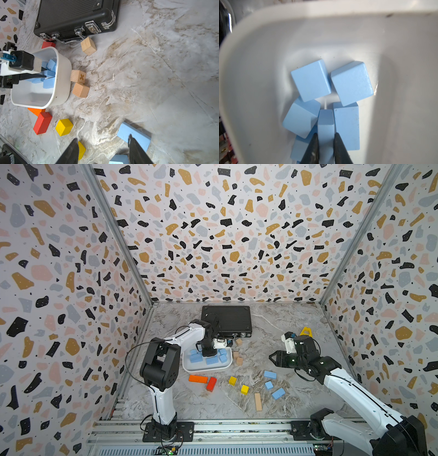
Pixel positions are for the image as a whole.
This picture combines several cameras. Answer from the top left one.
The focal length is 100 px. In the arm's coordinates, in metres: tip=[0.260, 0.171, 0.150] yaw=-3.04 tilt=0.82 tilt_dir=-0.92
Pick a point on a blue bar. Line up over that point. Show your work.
Blue bar: at (141, 140)
Where the gripper would land: (136, 124)
Gap right in the picture ~ 0.011 m
Gap up in the picture ~ -0.024 m
Picture right, in the arm's axes = (cos(yaw), sin(yaw)) = (cos(-3.04), sin(-3.04)) = (-0.995, -0.101)
Picture up, in the arm's axes = (-sin(yaw), cos(yaw)) = (0.101, -0.995)
Move = gap right * picture right + gap up * picture up = 0.011 * (-0.995, -0.101) + (-0.024) * (0.101, -0.995) = (-0.013, 0.023) m
Goal = tip + move = (0.260, 0.171) + (-0.013, 0.023) = (0.247, 0.194) m
Length of the move = sqrt((-0.013)**2 + 0.023**2) = 0.026 m
Already lined up (within 0.02 m)? 0.026 >= 0.02, so no
